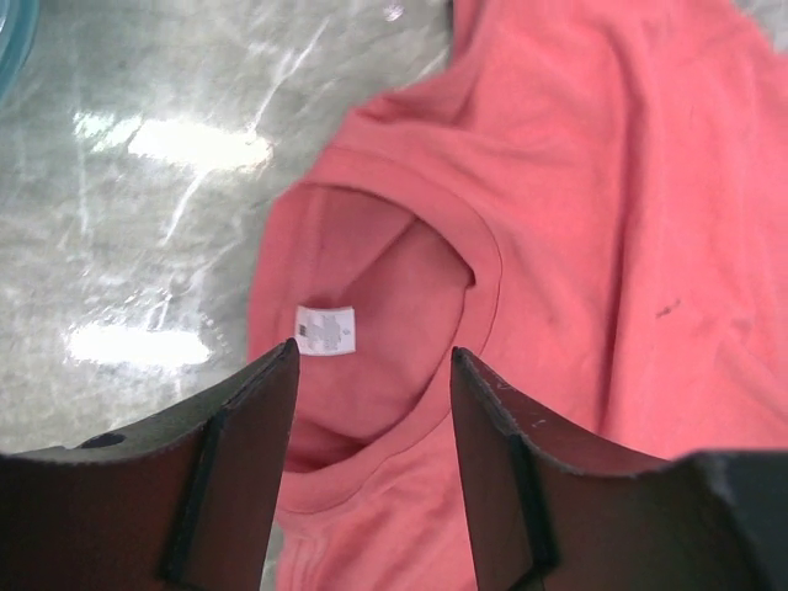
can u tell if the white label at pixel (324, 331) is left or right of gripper Left.
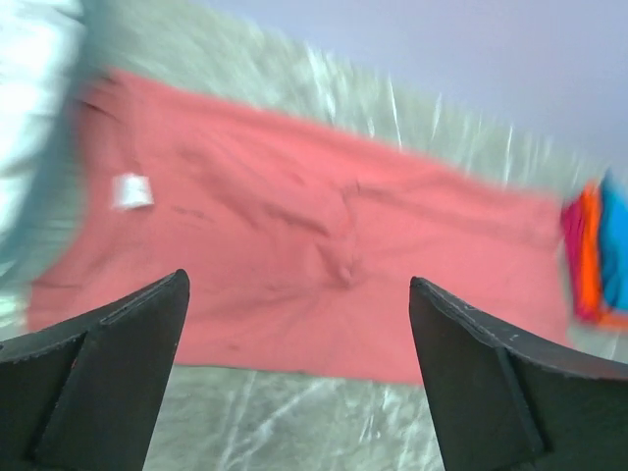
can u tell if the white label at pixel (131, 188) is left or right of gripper Left.
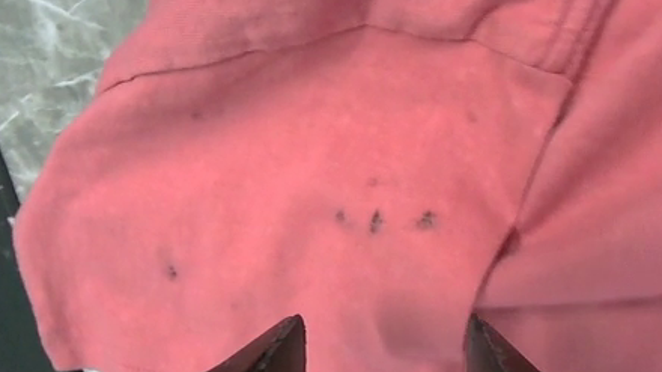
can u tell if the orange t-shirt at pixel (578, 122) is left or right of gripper Right.
